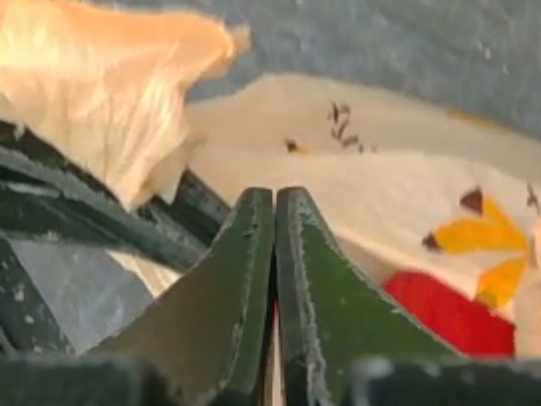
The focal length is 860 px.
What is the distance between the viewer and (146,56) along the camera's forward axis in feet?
0.39

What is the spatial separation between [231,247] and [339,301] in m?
0.02

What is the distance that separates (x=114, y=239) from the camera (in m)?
0.18

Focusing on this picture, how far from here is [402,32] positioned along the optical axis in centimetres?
50.8

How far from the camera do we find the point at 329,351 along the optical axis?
8.1 cm

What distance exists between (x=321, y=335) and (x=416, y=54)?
0.44m

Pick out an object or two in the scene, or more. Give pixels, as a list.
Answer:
- red fruit [446,315]

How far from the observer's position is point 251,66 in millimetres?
521

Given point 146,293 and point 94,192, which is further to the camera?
point 146,293

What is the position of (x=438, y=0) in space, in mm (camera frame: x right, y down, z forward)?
(102, -123, 510)

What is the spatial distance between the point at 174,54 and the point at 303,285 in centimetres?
4.1

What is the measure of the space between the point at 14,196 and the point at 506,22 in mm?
380

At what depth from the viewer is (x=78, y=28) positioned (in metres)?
0.12

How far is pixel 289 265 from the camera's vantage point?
107 millimetres

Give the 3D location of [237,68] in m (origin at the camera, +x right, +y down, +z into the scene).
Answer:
(-0.020, -0.083, 0.521)

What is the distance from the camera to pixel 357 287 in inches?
3.89
